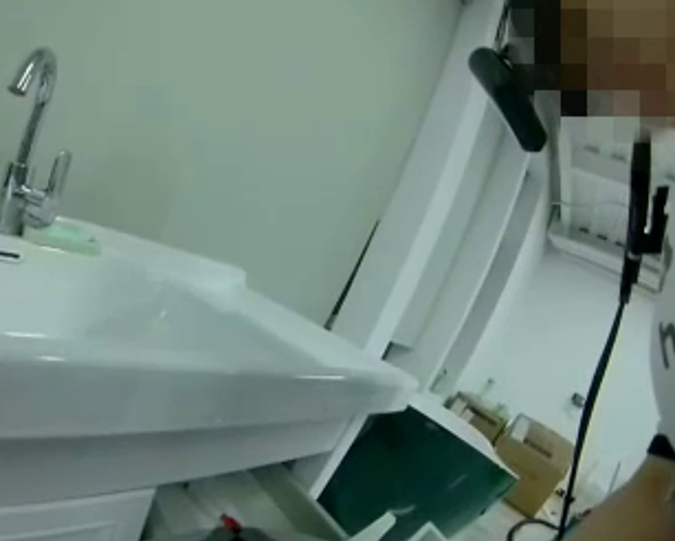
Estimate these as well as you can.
[request] Who's closer to the camera, the point at (x=271, y=315) or the point at (x=348, y=317)?
[reply] the point at (x=271, y=315)
[request] In this image, which is closer: the point at (x=62, y=240) or the point at (x=416, y=177)?
[reply] the point at (x=62, y=240)
[request] Nearer to camera: the point at (x=357, y=511), or the point at (x=192, y=324)?
[reply] the point at (x=192, y=324)
[request] Range to the point at (x=410, y=245)? Report lengths in centimetres.
[reply] roughly 149.6 centimeters
[request] I need the actual distance from the point at (x=62, y=240) to the point at (x=271, y=315), not the on-screen one. Report lengths in centimetres.
[reply] roughly 37.1 centimeters
